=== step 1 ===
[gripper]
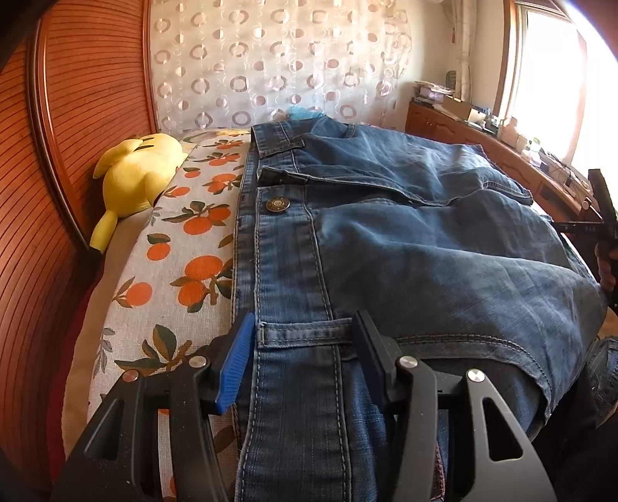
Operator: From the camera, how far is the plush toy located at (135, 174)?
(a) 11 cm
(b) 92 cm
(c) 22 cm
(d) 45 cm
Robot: d
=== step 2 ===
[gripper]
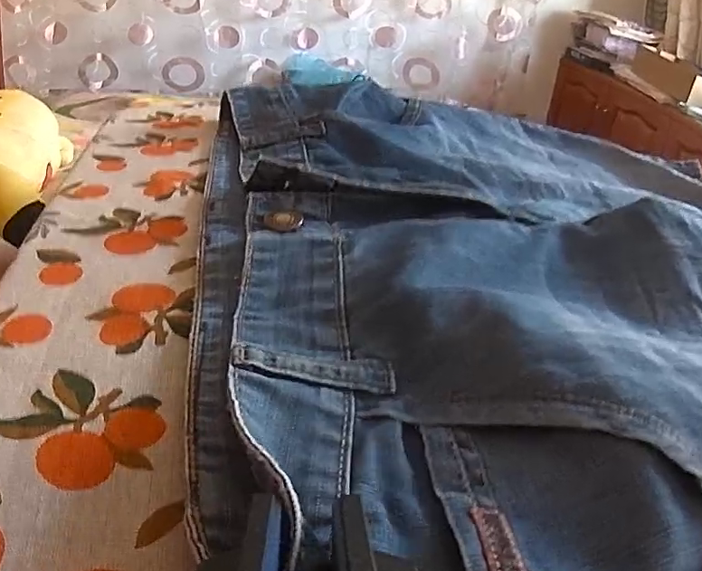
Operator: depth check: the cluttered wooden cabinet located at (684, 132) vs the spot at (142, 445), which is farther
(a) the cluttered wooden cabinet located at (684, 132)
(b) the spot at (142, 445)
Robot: a
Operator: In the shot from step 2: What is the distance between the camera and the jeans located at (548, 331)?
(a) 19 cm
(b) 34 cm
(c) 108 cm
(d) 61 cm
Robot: a
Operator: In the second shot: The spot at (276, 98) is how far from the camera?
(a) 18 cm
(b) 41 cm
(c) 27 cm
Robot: b
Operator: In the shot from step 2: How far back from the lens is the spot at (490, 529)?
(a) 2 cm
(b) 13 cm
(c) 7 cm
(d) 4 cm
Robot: b
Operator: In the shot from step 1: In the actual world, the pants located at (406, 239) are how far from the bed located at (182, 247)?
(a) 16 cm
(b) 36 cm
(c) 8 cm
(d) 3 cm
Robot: a
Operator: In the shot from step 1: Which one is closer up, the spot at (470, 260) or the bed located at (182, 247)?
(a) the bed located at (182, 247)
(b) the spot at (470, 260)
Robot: b
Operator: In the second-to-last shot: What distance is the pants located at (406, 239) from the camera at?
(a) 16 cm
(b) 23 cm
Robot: a
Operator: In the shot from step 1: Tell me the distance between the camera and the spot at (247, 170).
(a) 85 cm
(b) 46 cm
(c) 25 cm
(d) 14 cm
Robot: c
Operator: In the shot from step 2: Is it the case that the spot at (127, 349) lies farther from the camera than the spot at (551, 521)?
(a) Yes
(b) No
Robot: a
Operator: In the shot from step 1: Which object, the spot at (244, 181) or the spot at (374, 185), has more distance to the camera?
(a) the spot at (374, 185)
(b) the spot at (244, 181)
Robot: b
